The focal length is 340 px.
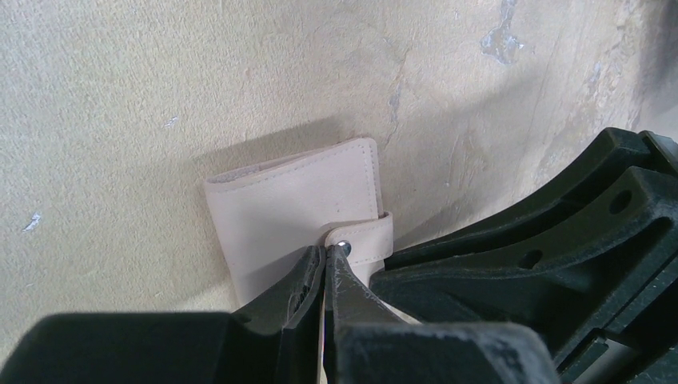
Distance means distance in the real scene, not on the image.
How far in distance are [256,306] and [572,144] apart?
28.0 centimetres

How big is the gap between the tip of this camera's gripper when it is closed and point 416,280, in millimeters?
43

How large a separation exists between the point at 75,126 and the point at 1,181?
0.087 ft

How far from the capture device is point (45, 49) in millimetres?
103

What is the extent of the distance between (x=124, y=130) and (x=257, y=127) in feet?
0.15

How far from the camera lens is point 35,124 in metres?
0.11

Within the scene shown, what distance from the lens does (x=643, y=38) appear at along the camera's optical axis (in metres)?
0.28

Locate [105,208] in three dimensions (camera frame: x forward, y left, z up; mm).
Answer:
(122, 85, -5)

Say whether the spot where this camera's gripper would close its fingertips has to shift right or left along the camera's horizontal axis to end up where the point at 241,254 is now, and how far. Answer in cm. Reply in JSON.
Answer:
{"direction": "left", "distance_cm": 3.3}

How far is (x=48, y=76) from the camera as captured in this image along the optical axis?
10.5 centimetres

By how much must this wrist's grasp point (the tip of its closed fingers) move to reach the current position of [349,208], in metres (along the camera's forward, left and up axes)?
(0.005, -0.010, 0.019)

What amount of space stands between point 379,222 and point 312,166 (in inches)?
1.77

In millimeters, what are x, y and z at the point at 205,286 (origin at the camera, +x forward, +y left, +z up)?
(148, 60, -39)

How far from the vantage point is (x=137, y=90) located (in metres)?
0.12

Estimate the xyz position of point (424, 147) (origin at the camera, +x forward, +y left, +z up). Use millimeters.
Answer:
(190, -45, 26)

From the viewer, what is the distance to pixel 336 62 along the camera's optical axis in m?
0.15

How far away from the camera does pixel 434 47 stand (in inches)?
6.89

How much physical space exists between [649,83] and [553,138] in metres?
0.14

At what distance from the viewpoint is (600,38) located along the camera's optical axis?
246 millimetres

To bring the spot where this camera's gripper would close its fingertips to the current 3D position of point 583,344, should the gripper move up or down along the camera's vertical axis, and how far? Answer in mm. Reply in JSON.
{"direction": "down", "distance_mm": 26}

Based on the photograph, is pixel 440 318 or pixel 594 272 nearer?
pixel 594 272

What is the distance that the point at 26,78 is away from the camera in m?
0.10

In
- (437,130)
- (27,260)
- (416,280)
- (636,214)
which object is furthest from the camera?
(437,130)

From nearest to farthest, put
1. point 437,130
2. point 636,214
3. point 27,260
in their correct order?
point 636,214 < point 27,260 < point 437,130

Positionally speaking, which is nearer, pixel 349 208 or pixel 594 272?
pixel 594 272

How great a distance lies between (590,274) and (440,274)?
0.05 meters

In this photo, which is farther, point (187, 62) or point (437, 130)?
point (437, 130)
